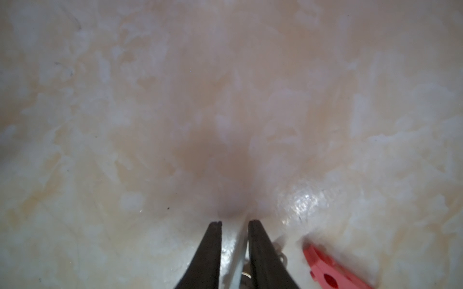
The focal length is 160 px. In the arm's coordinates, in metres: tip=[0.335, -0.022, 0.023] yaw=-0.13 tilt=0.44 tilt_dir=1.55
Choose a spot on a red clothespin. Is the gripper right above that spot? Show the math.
Red clothespin: at (328, 273)
Going straight down, the gripper lands at: (241, 223)
Error right in the image ≈ 0.052 m
Error up in the image ≈ -0.019 m
Image right, in the arm's axes = (cos(yaw), sin(yaw)) = (cos(-0.13), sin(-0.13)) = (0.992, -0.130)
Image up, in the arm's axes = (-sin(yaw), cos(yaw)) = (0.130, 0.992)
Move = error right · image right + error up · image up = 0.052 · (0.992, -0.130) + (-0.019) · (0.130, 0.992) = (0.049, -0.026) m
Target = tip + move = (0.335, -0.022) + (0.049, -0.026) = (0.384, -0.048) m
Length of the move = √(0.049² + (-0.026)²) = 0.055 m
Lined up (within 0.02 m)? 0.055 ≥ 0.02, so no
